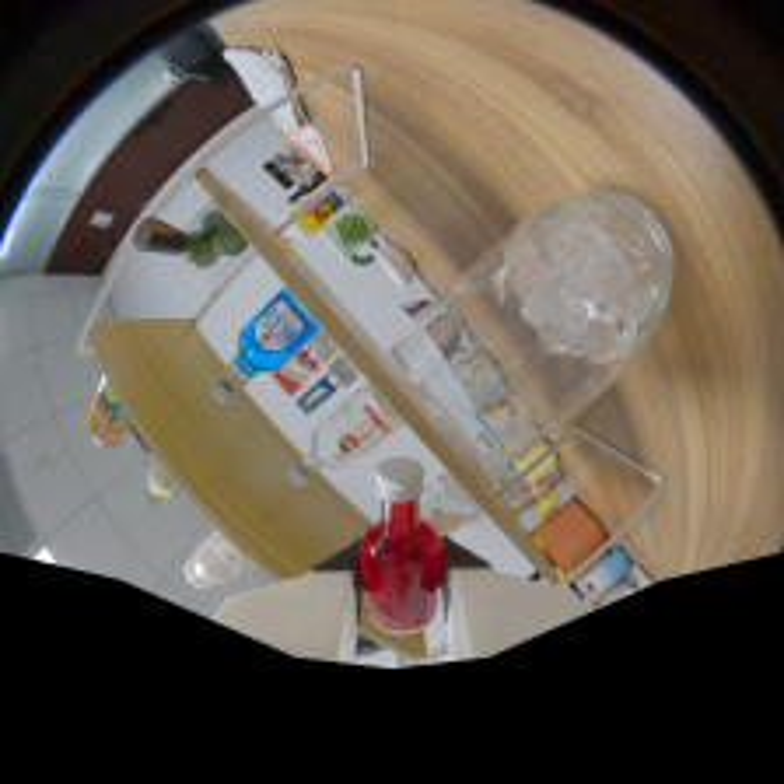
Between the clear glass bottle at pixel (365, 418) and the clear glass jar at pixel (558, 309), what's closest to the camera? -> clear glass jar
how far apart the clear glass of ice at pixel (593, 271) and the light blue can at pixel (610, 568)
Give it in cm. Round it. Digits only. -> 74
